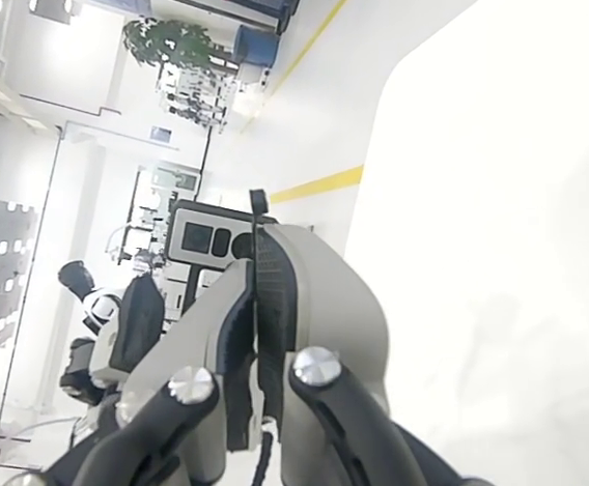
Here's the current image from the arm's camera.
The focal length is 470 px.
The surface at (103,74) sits 675.3 centimetres from the camera.
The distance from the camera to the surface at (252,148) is 516.6 centimetres.
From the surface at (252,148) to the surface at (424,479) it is 523.2 centimetres.
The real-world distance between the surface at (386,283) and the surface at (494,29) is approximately 25.9 centimetres.
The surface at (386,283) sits 50.3 centimetres from the camera.
